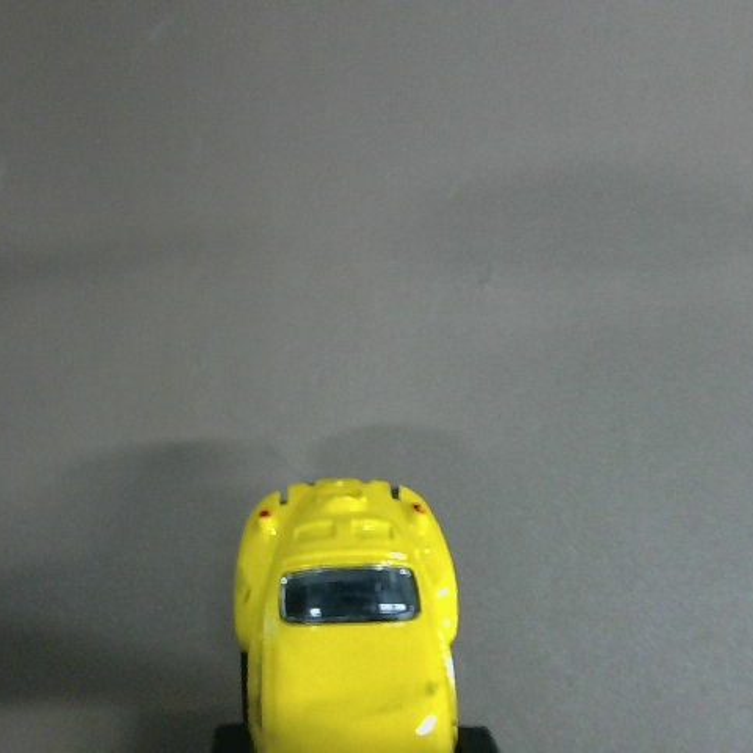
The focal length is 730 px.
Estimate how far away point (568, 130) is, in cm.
23.0
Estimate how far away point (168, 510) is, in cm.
20.6
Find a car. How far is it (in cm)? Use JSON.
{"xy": [344, 573], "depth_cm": 13.3}
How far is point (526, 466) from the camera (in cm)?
21.1
